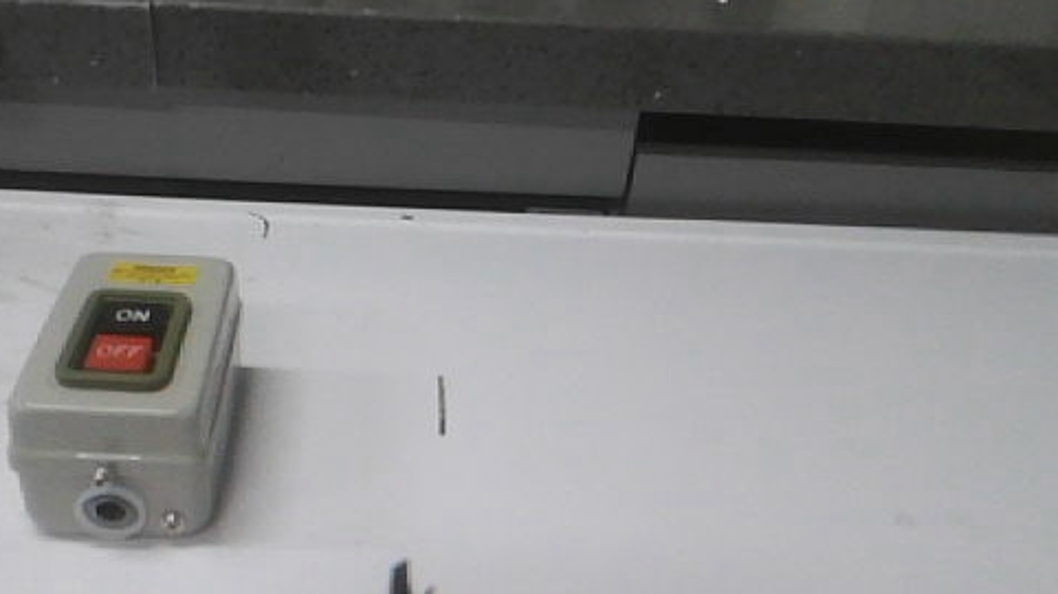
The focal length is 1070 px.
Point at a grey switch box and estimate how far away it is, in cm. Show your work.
Position in the image: (124, 388)
Endpoints: (14, 390), (232, 401)
Size in pixels = √((232 - 14)² + (401 - 390)²) = 218 px
True size ≈ 6.8 cm
Distance = focal length · true size / size in pixels = 1070 · 6.8 / 218 = 33.4 cm
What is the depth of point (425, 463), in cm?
36.3
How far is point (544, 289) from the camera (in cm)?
46.0
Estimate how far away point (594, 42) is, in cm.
46.4
